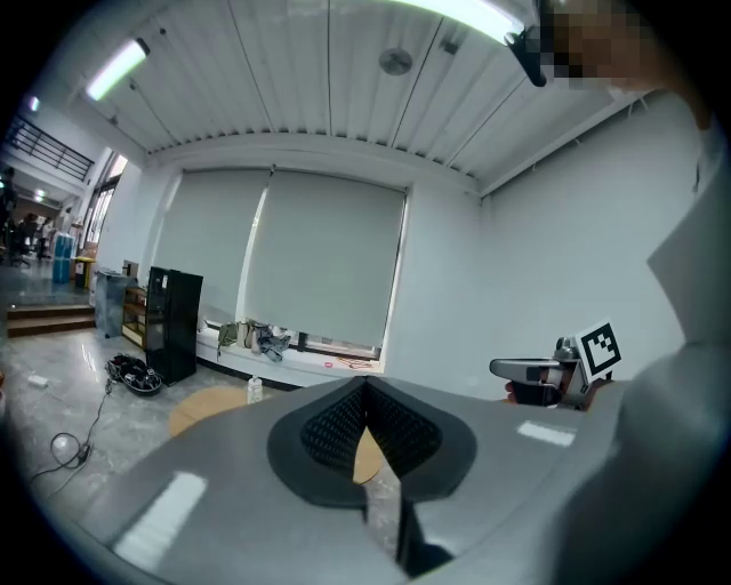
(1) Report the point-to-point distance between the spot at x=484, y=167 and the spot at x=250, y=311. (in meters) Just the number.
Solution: 3.32
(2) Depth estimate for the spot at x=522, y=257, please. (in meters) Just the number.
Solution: 1.37
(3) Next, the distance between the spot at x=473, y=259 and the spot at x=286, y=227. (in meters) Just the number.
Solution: 2.27
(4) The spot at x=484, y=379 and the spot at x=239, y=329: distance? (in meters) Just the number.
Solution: 2.73
